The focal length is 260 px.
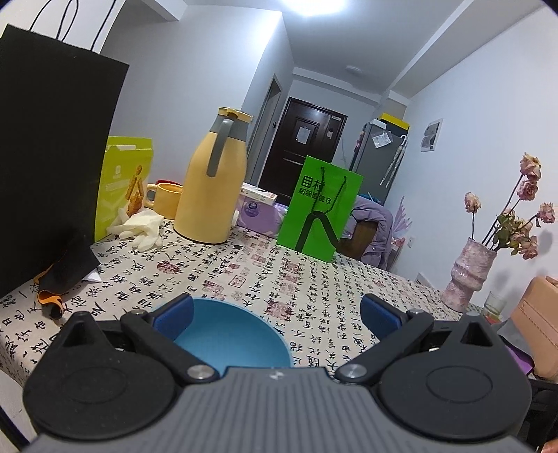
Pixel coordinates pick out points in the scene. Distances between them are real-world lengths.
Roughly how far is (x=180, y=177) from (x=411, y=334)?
328.8 cm

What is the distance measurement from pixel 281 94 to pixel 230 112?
4.339m

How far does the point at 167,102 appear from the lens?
9.240 feet

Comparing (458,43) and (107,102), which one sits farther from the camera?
(458,43)

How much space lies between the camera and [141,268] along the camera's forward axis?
1.355 ft

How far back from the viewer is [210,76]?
8.812 feet

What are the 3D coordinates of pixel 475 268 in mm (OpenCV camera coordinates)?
(658, 121, 678)

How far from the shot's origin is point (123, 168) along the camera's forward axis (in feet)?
1.506

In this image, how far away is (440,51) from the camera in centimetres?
175.3

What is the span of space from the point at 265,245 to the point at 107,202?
428 millimetres

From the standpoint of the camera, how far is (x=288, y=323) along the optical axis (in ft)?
1.391

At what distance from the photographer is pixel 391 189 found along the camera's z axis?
310.4 centimetres

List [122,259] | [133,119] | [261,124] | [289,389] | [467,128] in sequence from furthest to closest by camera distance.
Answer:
[261,124], [133,119], [467,128], [122,259], [289,389]

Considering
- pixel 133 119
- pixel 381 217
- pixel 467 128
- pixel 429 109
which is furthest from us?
pixel 133 119

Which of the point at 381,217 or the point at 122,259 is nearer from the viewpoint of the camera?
the point at 122,259

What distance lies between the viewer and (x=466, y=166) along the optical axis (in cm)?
146.3

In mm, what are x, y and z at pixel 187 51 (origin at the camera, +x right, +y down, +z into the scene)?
(-1158, -2329, 2624)

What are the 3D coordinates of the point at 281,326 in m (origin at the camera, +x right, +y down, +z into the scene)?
(0.007, 0.156, 0.412)

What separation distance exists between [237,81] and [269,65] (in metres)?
0.676

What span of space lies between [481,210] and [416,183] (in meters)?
1.231

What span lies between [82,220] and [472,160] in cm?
205.1

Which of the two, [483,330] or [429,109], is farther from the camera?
[429,109]

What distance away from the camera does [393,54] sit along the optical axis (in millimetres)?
2565
